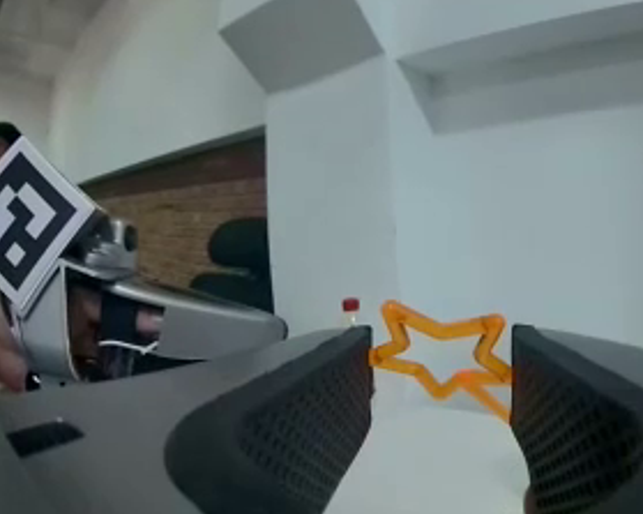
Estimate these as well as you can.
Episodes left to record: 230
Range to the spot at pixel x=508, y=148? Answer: 62.1 cm
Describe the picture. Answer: A gripper with dark textured fingers holds an orange star outline near a white surface, with a square black-and-white marker at the left and white walls and a brick section behind.
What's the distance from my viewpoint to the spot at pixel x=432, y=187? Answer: 72.0 cm
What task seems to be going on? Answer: Gripping an orange star-shaped object.
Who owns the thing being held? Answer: Can't tell from the photo.
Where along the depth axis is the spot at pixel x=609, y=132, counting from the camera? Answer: 47.4 cm
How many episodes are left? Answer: 230 episodes.
